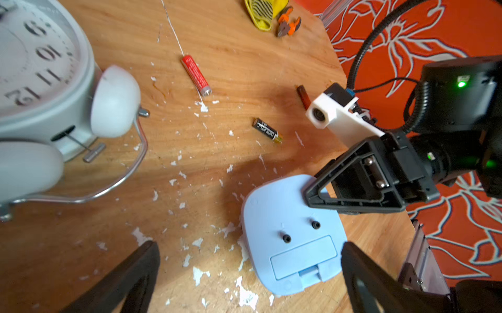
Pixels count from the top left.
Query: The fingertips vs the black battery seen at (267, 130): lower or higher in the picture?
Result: The fingertips are lower in the picture.
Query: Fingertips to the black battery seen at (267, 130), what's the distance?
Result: Around 18 cm, I'd say.
